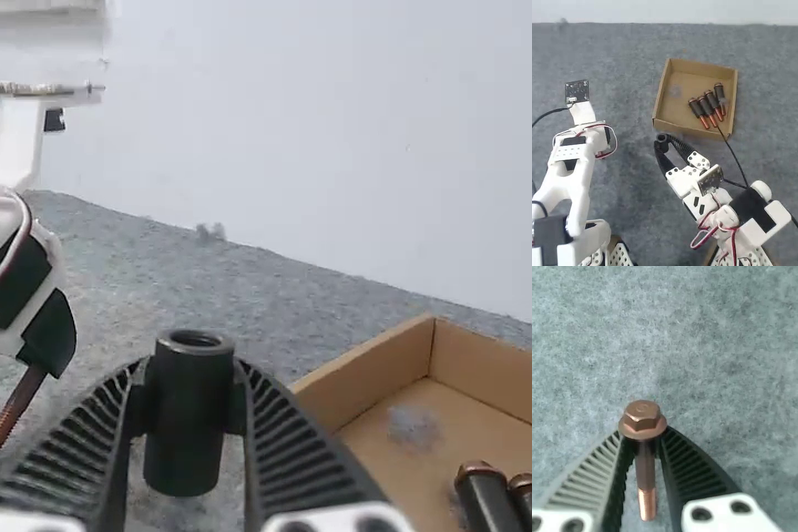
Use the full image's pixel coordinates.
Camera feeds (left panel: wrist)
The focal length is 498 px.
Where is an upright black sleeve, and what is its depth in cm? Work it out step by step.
Position in the image: (187, 412)
Edge pixels: (187, 496), (190, 329)
Size in the image = √((190 - 187)² + (496 - 329)²) = 167 px
Actual size ≈ 3.9 cm
Depth = focal length · actual size / size in the image = 498 · 3.9 / 167 = 11.6 cm
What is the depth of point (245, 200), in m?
0.517
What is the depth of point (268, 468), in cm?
8.6
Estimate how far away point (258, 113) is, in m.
0.485
